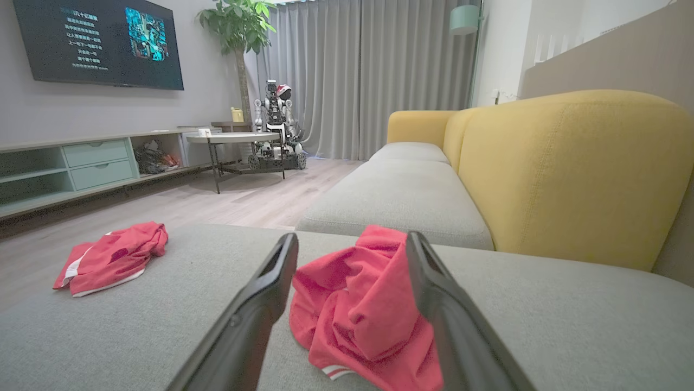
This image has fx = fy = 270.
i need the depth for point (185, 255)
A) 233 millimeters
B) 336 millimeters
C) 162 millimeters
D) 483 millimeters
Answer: D
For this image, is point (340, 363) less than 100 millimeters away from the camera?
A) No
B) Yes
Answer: A
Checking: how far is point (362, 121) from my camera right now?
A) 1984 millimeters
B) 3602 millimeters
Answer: B
